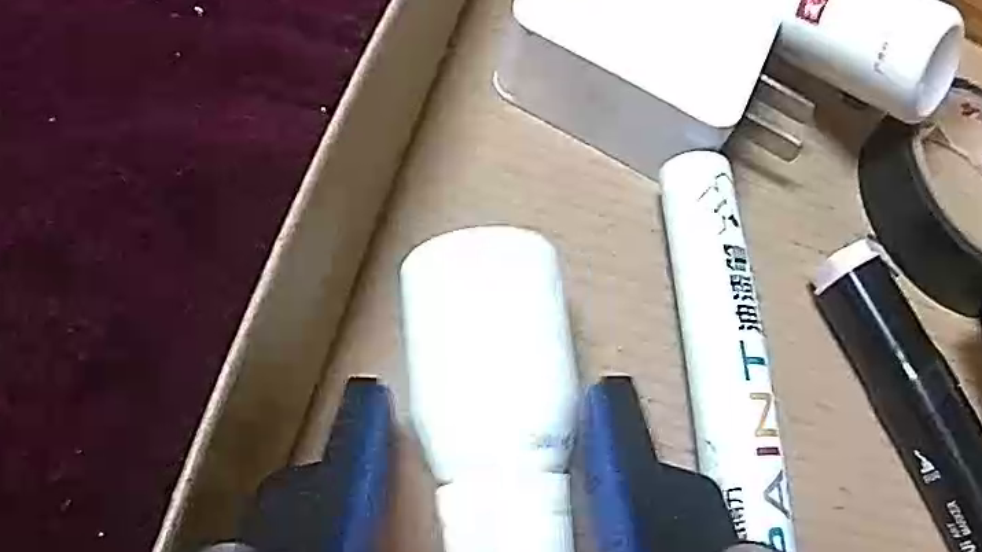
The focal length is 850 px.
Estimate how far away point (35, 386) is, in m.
0.12
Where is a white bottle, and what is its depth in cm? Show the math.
Pixel: (491, 364)
Opposite edges: (422, 452), (572, 443)
Apparent size = sqrt((572 - 422)^2 + (452 - 443)^2) = 150 px
Physical size ≈ 2.1 cm
Distance = focal length * physical size / apparent size = 850 * 2.1 / 150 = 11.9 cm
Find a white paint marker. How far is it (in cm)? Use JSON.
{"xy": [731, 323], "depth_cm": 14.0}
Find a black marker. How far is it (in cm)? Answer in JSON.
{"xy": [916, 419], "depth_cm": 13.9}
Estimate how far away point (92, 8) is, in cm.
16.5
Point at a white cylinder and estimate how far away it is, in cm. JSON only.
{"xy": [868, 35], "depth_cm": 15.8}
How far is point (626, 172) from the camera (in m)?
0.17
